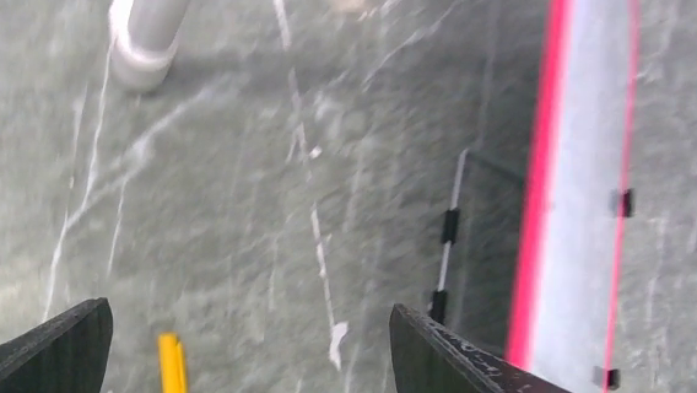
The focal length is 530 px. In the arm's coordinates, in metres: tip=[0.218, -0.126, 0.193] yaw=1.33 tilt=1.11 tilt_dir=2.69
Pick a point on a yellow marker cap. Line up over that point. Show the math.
Yellow marker cap: at (171, 346)
Going straight down, the gripper lands at: (144, 330)
Error right in the picture ≈ 0.015 m
Error up in the picture ≈ -0.009 m
Picture right, in the arm's axes = (cos(yaw), sin(yaw)) = (cos(1.33), sin(1.33)) = (0.238, 0.971)
Picture up, in the arm's axes = (-sin(yaw), cos(yaw)) = (-0.971, 0.238)
Move = error right * picture right + error up * picture up = 0.015 * (0.238, 0.971) + (-0.009) * (-0.971, 0.238) = (0.012, 0.012) m
Goal = tip + move = (0.218, -0.126) + (0.012, 0.012) = (0.230, -0.114) m
Length of the move = sqrt(0.012^2 + 0.012^2) = 0.017 m
Lined up before moving (within 0.02 m)? 0.017 < 0.02, so yes
